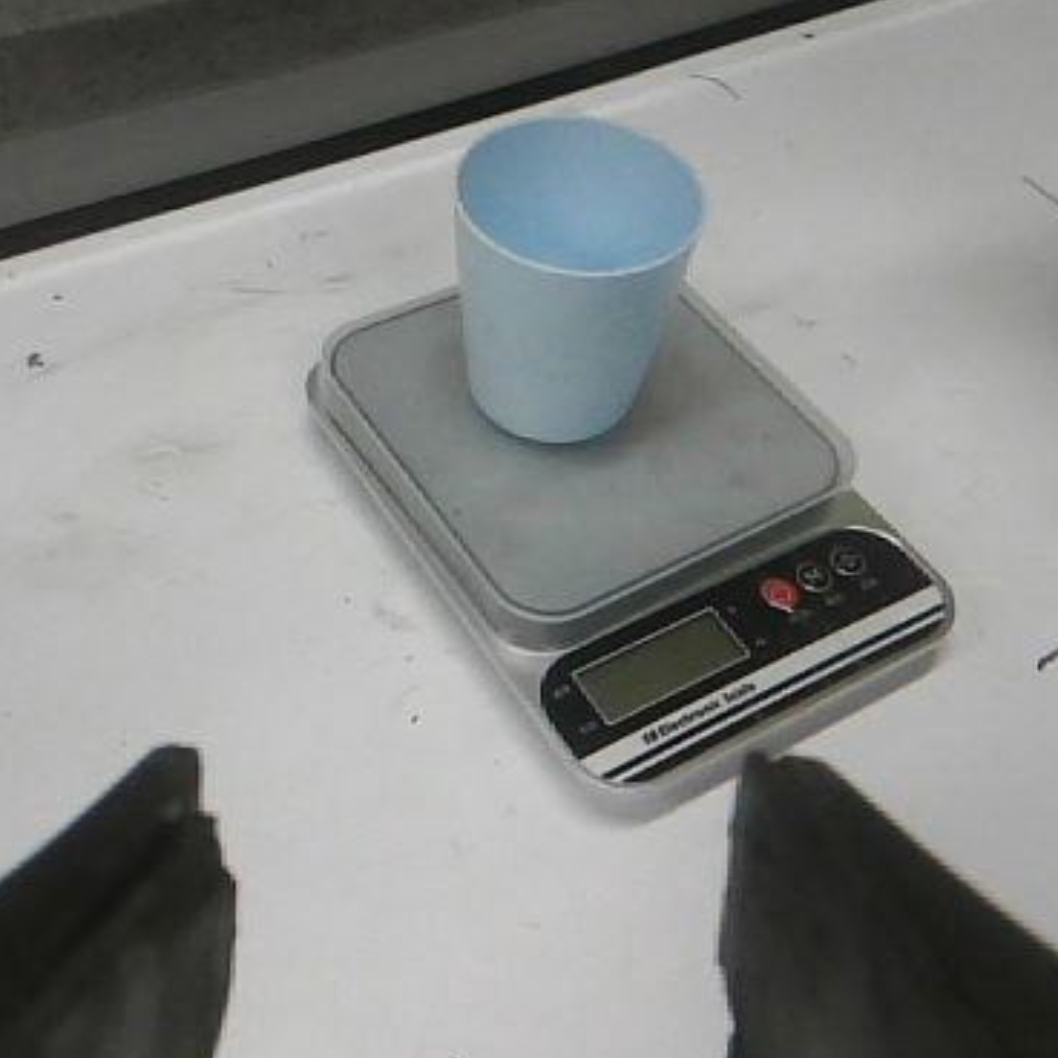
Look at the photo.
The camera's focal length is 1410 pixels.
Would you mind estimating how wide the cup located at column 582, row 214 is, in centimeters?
About 6.4 cm.
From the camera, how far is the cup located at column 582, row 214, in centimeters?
About 45.1 cm.
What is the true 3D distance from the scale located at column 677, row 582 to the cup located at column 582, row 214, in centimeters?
About 12.1 cm.
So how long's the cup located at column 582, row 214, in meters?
About 0.100 m.
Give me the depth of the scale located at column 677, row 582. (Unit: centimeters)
About 44.0 cm.
